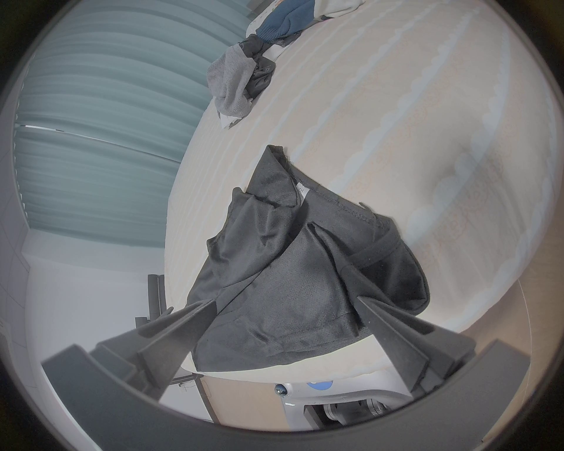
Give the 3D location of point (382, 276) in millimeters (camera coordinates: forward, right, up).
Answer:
(91, 70, -35)

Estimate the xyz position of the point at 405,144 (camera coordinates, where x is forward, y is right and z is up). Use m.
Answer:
(0.095, 0.103, 0.068)

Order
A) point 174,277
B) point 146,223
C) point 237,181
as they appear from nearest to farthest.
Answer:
point 237,181
point 174,277
point 146,223

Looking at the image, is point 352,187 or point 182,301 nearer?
point 352,187

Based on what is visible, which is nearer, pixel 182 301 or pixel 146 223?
pixel 182 301

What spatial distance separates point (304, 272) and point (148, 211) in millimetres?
2258

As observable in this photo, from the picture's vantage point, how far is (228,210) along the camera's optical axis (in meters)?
0.25

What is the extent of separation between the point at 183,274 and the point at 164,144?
54.56 inches

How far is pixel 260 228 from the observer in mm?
165

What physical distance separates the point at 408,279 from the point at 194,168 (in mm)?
748

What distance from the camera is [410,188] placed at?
0.301 ft

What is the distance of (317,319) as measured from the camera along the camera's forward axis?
116mm

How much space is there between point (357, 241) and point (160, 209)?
2.23 metres

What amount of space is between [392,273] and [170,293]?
0.99m

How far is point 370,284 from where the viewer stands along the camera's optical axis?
0.292 feet

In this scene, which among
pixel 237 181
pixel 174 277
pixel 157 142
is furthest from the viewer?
pixel 157 142

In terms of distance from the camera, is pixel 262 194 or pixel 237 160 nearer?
pixel 262 194

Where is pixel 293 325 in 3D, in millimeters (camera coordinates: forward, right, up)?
(131, 11, -96)

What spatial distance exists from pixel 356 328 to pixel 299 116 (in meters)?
0.25

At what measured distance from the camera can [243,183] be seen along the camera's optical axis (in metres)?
0.25

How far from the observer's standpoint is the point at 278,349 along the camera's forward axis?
5.42 inches

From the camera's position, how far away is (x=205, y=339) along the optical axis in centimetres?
28.1

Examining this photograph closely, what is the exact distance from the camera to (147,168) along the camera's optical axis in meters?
1.20
